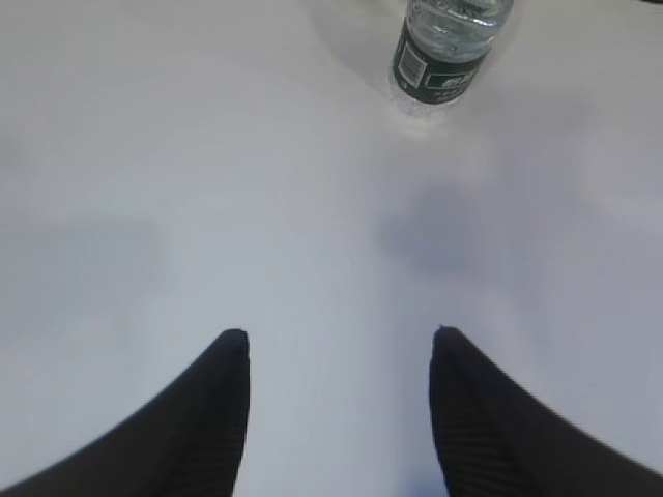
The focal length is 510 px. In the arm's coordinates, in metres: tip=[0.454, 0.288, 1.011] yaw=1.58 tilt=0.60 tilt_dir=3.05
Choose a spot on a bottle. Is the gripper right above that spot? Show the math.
Bottle: at (448, 35)
Where the gripper would land: (311, 356)
Offset right in the image: about 0.075 m
Offset up in the image: about 0.187 m
Image right, in the arm's axes = (cos(yaw), sin(yaw)) = (cos(1.58), sin(1.58)) = (-0.009, 1.000)
Image up, in the arm's axes = (-sin(yaw), cos(yaw)) = (-1.000, -0.009)
Move = offset right * image right + offset up * image up = 0.075 * (-0.009, 1.000) + 0.187 * (-1.000, -0.009) = (-0.188, 0.073) m
New position = tip + move = (0.454, 0.288) + (-0.188, 0.073) = (0.266, 0.361) m
Distance to move = sqrt((-0.188)^2 + 0.073^2) = 0.202 m
Lined up (within 0.02 m)? 0.202 >= 0.02, so no
